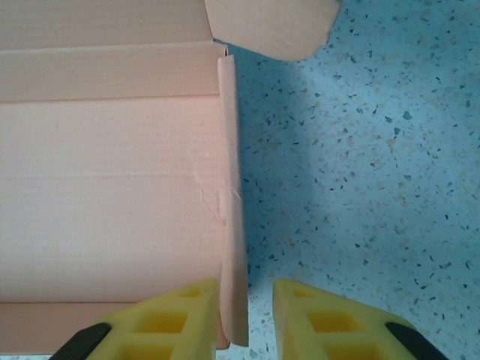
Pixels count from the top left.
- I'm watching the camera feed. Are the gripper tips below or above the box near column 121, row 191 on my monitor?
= below
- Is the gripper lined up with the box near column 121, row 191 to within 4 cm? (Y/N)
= N
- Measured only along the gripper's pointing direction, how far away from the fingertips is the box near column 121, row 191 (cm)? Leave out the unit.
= 5
